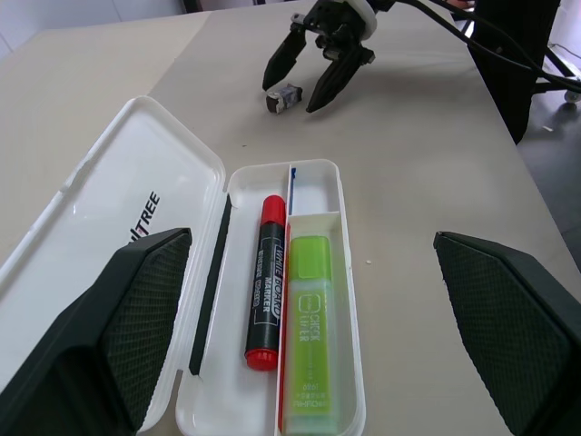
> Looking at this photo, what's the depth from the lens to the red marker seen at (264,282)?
Approx. 217 mm.
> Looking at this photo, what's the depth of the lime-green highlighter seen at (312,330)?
Approx. 193 mm.
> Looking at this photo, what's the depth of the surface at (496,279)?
Approx. 74 mm.
